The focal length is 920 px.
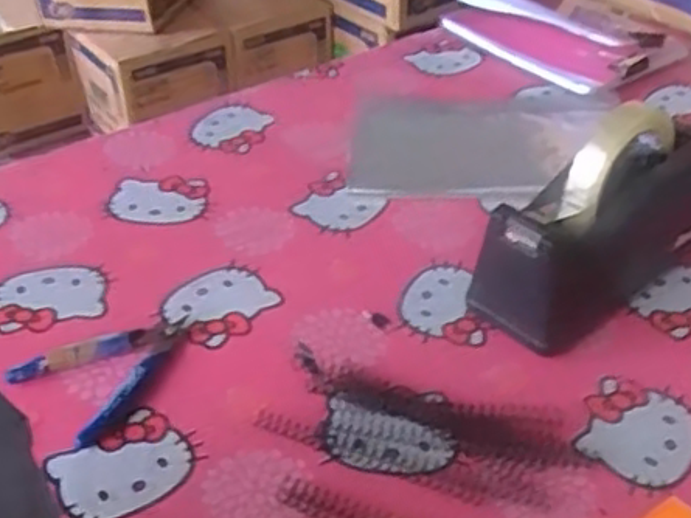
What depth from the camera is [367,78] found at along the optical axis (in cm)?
98.2

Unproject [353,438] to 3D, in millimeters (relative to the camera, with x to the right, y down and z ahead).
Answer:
(5, 110, 566)

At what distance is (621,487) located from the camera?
53.6 centimetres

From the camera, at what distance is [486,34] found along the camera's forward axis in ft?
3.391

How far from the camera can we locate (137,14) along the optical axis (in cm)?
217.9

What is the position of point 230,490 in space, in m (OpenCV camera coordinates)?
(-0.067, 0.135, 0.538)

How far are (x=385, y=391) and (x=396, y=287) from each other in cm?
11.2

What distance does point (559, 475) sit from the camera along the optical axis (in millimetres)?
541

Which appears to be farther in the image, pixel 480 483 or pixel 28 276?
pixel 28 276

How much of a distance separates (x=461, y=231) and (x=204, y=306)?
214 millimetres

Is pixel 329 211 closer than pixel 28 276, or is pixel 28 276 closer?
pixel 28 276

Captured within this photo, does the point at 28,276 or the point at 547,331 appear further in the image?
the point at 28,276

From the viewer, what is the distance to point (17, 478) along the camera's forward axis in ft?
1.817

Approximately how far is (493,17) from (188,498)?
710 mm

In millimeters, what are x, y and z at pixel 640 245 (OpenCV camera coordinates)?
(206, -9, 638)

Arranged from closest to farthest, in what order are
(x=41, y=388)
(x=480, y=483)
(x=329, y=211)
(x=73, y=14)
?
(x=480, y=483), (x=41, y=388), (x=329, y=211), (x=73, y=14)

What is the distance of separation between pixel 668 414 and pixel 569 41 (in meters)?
0.513

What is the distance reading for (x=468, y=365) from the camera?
2.043ft

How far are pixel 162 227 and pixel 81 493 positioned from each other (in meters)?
0.277

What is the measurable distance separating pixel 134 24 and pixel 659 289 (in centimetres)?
180.7

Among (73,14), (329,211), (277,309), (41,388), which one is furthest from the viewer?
(73,14)

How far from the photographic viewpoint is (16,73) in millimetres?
2335

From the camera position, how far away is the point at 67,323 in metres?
0.661
